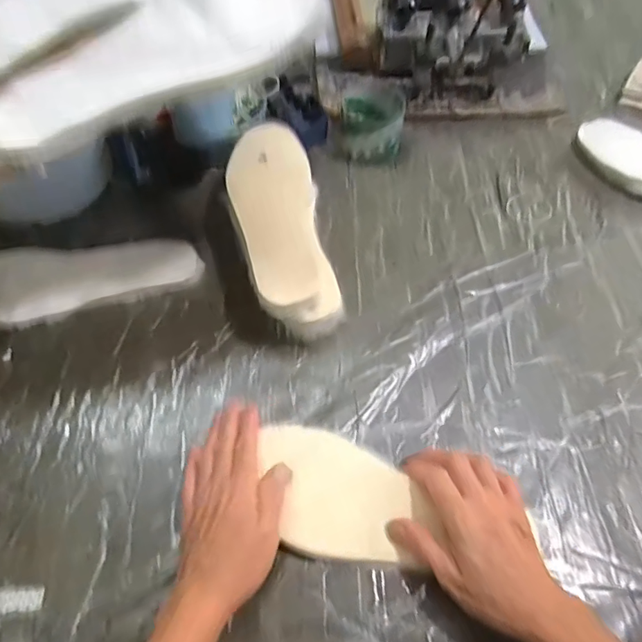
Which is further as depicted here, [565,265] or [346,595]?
[565,265]

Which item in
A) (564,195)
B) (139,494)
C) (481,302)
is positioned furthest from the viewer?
(564,195)

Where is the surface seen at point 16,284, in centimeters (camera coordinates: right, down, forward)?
(-30.9, -3.7, 51.3)

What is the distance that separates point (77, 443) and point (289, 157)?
362 millimetres

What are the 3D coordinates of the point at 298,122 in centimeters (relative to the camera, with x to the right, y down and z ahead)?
(-2.8, -24.3, 61.8)

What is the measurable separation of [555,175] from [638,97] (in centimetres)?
19.7

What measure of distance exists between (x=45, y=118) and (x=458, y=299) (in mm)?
401

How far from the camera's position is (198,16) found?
370 mm

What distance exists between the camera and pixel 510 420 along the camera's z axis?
1.530ft

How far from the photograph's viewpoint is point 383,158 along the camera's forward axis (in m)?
0.644

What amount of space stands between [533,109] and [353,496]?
564 mm

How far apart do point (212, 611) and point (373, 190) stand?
1.561 feet

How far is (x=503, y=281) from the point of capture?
548 mm

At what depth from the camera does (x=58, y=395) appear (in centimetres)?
47.1

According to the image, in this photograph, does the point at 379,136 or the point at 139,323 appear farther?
the point at 379,136

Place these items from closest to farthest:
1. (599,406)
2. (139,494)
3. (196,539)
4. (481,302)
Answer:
(196,539) → (139,494) → (599,406) → (481,302)

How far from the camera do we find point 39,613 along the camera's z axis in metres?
0.374

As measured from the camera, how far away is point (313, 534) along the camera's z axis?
1.333 feet

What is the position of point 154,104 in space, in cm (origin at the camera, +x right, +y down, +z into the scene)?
(-12.0, -15.6, 36.4)

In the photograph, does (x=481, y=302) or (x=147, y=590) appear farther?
(x=481, y=302)

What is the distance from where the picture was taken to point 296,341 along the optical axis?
51.1cm

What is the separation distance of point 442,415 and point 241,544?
0.212 m

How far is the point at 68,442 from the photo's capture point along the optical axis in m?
0.449
